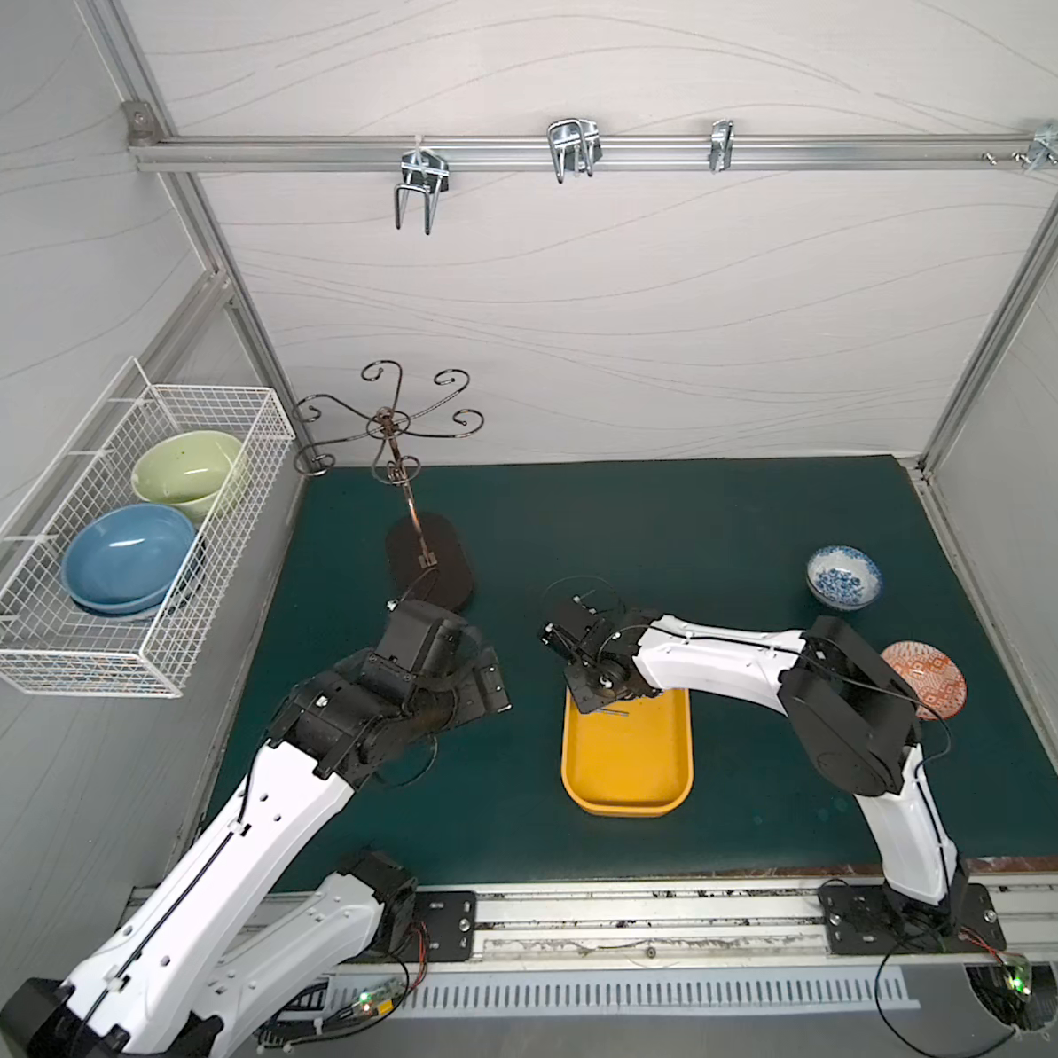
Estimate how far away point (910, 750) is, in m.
0.568
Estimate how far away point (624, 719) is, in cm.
90.9
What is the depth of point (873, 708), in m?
0.552
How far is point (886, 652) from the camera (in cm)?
92.7
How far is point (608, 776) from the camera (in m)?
0.859
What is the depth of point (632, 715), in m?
0.916
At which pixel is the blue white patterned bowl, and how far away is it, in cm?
(845, 578), 105.9 cm
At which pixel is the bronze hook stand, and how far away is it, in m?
(430, 562), 1.072 m
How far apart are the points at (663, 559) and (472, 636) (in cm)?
53.3
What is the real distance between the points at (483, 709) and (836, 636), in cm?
34.9
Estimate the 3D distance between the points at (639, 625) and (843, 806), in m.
0.403
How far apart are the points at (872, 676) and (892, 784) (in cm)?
8.7
